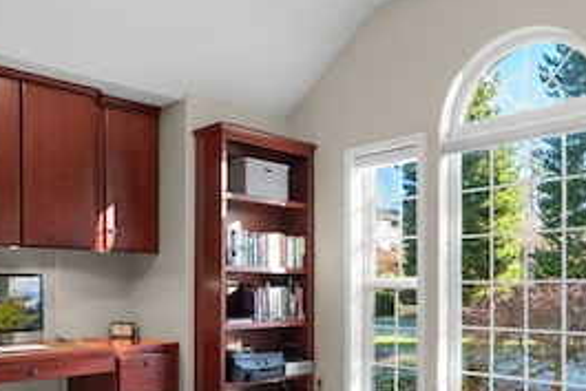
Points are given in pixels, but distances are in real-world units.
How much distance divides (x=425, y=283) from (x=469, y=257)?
1.03 ft

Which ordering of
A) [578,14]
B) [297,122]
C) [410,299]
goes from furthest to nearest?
[297,122], [410,299], [578,14]

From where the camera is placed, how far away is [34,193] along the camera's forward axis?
12.9 ft

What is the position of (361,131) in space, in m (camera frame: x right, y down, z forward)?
(0.48, -0.41, 4.45)

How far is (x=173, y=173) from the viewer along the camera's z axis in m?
4.43

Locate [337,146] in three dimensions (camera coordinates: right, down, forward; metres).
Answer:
(0.32, -0.32, 4.60)

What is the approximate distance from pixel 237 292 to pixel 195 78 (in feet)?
4.77

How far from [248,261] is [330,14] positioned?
67.6 inches

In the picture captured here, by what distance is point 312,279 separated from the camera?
465 cm

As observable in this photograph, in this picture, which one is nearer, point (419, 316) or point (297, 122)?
point (419, 316)

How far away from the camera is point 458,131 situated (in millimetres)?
3944

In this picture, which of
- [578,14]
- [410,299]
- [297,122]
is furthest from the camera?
[297,122]

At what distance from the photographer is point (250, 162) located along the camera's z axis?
172 inches

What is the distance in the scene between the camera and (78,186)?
4.13 meters

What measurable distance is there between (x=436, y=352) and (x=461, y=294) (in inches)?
15.2

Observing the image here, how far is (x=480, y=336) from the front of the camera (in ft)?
12.3

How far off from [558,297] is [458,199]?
86 cm

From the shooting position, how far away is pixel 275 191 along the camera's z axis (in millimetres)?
4512

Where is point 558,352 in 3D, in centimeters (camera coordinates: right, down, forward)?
(147, 87, 338)

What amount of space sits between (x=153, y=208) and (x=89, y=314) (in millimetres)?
874

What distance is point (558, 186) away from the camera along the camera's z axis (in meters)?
3.49

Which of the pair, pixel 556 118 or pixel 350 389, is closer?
pixel 556 118
